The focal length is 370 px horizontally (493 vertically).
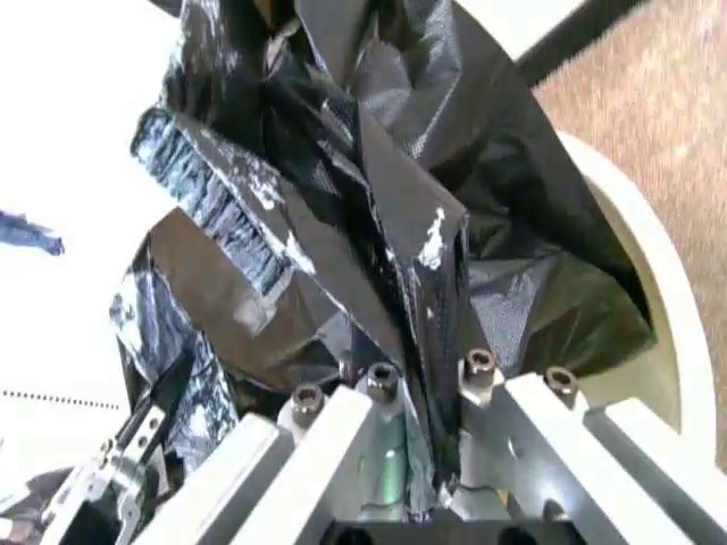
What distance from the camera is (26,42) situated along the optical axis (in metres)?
0.47

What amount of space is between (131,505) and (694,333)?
31.1 centimetres

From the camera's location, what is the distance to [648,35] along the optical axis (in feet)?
1.48

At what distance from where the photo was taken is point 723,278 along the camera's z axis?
1.161ft

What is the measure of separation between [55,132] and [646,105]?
2.748 ft

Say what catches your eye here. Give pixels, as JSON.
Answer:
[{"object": "bin", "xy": [652, 295]}]

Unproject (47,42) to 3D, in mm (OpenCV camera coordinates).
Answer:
(-404, -227, 474)

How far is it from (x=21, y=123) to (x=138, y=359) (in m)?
0.55

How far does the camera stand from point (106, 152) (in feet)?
2.00

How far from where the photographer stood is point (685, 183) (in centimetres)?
39.2

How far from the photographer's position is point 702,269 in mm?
366

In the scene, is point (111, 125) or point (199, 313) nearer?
point (199, 313)

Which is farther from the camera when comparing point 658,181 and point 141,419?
point 658,181

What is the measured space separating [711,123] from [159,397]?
0.56 meters

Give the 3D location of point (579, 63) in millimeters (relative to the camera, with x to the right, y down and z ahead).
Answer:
(307, -221, 505)

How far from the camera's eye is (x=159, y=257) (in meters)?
0.23

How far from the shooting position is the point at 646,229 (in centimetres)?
17.6

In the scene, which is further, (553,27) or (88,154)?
(88,154)
